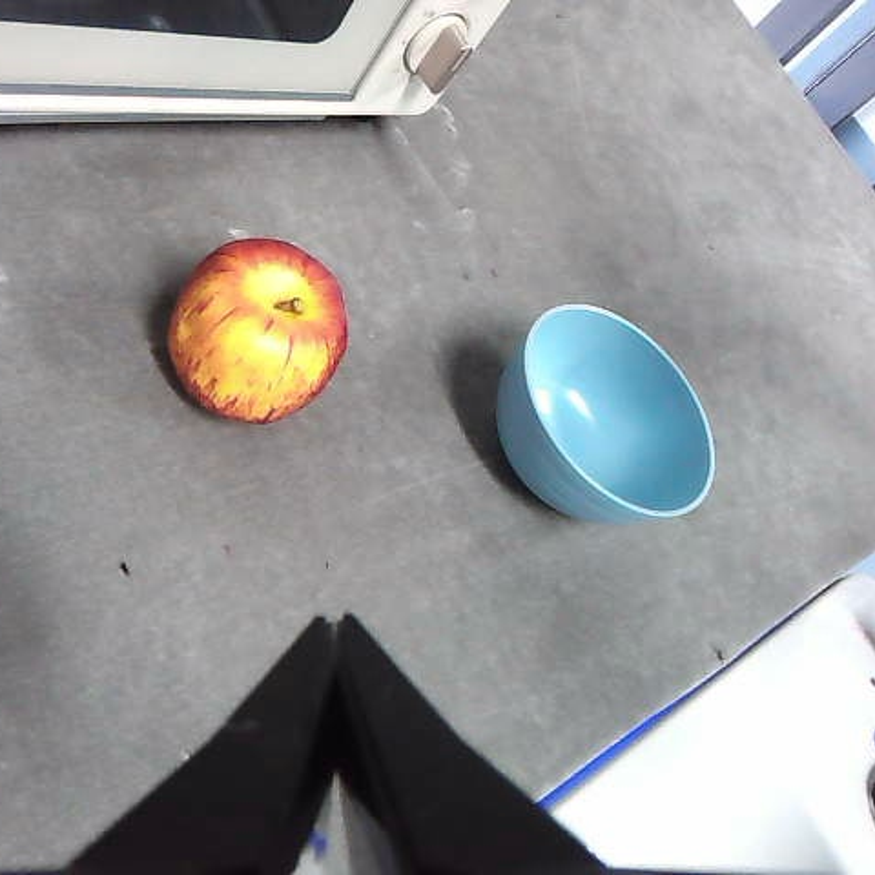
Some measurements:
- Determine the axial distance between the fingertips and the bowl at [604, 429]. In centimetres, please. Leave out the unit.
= 34.2
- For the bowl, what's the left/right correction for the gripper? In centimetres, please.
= right 15.2
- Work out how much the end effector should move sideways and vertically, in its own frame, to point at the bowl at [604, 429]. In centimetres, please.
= right 15.2, down 9.0
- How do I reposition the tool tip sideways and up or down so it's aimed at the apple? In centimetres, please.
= left 3.1, up 0.1
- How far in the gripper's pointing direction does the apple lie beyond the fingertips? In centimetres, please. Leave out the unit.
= 21.7
